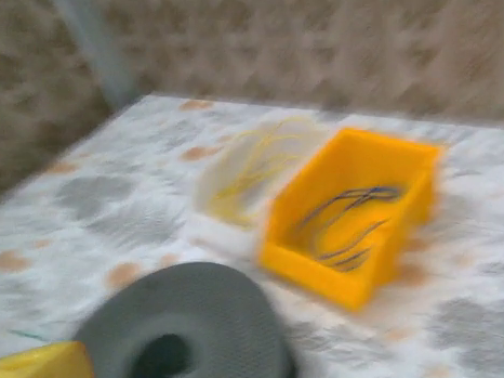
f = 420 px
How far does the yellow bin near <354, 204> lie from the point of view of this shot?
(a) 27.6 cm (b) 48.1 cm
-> b
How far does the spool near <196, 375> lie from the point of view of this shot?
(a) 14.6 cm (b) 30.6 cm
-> b
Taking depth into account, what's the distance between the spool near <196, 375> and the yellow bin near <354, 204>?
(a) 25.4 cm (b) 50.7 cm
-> a
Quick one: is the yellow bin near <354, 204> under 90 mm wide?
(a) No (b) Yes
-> a
